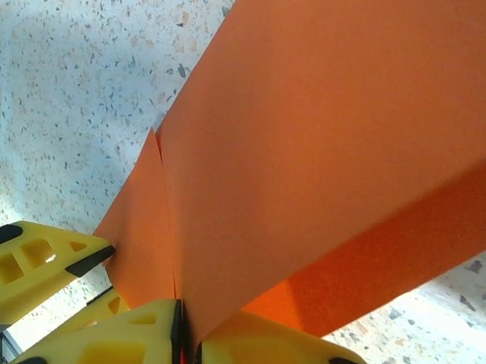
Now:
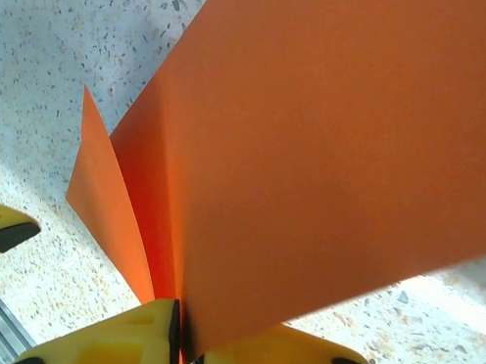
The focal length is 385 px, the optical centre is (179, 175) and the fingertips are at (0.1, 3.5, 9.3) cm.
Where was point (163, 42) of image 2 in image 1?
[168, 105]
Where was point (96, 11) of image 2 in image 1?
[102, 70]
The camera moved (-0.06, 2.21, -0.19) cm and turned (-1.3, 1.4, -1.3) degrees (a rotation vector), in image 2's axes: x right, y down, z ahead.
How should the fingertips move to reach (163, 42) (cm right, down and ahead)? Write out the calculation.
In image 1: (168, 105)
Lens distortion: small
Without the rotation = (168, 105) rotated by (1.3, -1.4, 1.3) degrees = (160, 96)
Parallax in y = 96 - 42 = 54 px
Pixels from centre = 96 - 175 = -79 px
Depth = (focal length * move down - pixels from centre * move ahead) / parallax = (385 * 2.21 - (-79) * (-0.19)) / 54 = (850.85 - 15.01) / 54 = 835.84 / 54 = 15.5 cm
Right of the camera = (x - centre x) * depth / focal length = (163 - 179) * 15.5 / 385 = -0.6 cm
Down from the camera = (y - centre y) * depth / focal length = (42 - 175) * 15.5 / 385 = -5.4 cm
From the fingertips = (right, down, depth) - fingertips = (-0.6, -5.4, 15.5) - (0.1, 3.5, 9.3) = (-0.7, -8.9, 6.2) cm
Would the fingertips close on that exact spot? no
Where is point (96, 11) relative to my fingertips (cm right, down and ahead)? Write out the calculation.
In image 1: (102, 70)
Lens distortion: small
Without the rotation = (102, 70) rotated by (1.3, -1.4, 1.3) degrees = (94, 58)
Parallax in y = 58 - 11 = 47 px
Pixels from centre = 58 - 175 = -117 px
Depth = (focal length * move down - pixels from centre * move ahead) / parallax = (385 * 2.21 - (-117) * (-0.19)) / 47 = (850.85 - 22.23) / 47 = 828.62 / 47 = 17.6 cm
Right of the camera = (x - centre x) * depth / focal length = (96 - 179) * 17.6 / 385 = -3.8 cm
Down from the camera = (y - centre y) * depth / focal length = (11 - 175) * 17.6 / 385 = -7.5 cm
From the fingertips = (right, down, depth) - fingertips = (-3.8, -7.5, 17.6) - (0.1, 3.5, 9.3) = (-3.9, -11.0, 8.3) cm
Would the fingertips close on that exact spot? no
